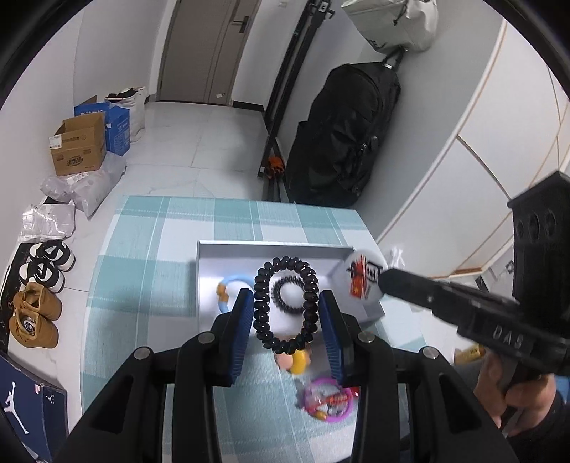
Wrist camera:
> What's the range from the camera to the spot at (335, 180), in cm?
approximately 51.8 centimeters
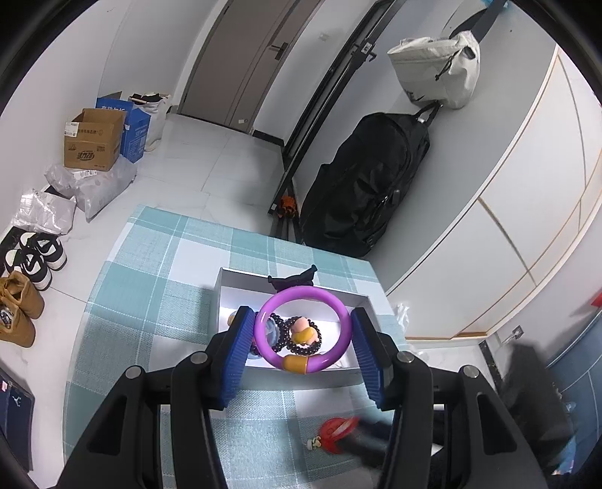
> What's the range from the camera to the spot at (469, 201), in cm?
approximately 37.9 centimeters
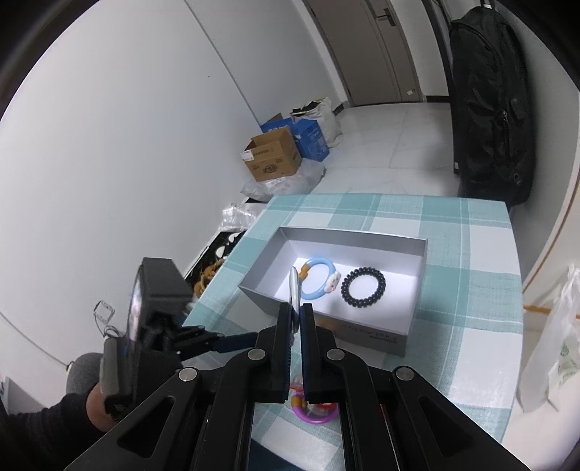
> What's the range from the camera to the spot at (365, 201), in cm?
approximately 34.7 centimeters
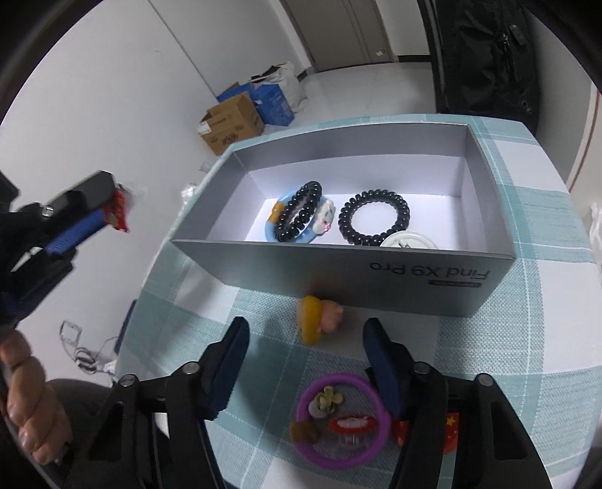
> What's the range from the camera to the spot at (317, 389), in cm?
approximately 11.1 centimeters
